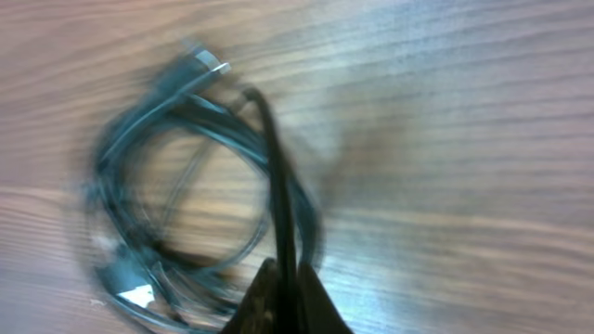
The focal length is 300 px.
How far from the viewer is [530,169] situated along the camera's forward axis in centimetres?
16.1

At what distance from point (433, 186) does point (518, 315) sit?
0.09 m

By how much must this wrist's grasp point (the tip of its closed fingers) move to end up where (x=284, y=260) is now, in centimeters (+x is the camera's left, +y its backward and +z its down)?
(0.7, -11.1, 3.0)

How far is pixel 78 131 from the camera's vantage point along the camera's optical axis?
0.743ft

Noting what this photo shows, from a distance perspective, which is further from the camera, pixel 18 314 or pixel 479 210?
pixel 18 314

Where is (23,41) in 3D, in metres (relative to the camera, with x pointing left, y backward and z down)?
(0.202, -0.222, -0.093)

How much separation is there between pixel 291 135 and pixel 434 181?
89mm

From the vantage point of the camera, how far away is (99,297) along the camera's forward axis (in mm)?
256

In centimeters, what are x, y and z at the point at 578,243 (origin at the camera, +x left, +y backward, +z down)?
(-15.5, -16.3, 4.2)

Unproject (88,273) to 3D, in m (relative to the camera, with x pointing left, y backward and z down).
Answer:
(0.174, -0.253, 0.091)

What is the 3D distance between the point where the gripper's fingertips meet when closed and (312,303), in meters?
0.03

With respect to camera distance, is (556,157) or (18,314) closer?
(556,157)

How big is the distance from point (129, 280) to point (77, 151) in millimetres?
109

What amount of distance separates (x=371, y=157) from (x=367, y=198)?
26mm

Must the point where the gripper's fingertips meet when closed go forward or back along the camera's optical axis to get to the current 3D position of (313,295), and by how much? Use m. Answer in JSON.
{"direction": "back", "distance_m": 0.024}

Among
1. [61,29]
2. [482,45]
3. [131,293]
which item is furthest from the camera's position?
[131,293]

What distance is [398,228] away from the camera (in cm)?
18.4

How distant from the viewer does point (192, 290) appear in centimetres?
22.8

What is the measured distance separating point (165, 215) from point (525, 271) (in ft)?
0.77

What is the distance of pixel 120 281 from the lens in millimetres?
243

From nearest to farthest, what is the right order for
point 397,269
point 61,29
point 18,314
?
point 397,269 → point 61,29 → point 18,314

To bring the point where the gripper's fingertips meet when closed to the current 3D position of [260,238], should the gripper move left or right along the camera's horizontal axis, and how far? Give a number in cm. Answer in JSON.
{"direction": "left", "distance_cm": 2.3}

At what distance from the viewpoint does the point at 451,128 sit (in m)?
0.17

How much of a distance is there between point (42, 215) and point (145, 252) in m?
0.10

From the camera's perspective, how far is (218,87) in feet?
0.64

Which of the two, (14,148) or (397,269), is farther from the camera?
(14,148)

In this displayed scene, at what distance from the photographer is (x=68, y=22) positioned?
211mm
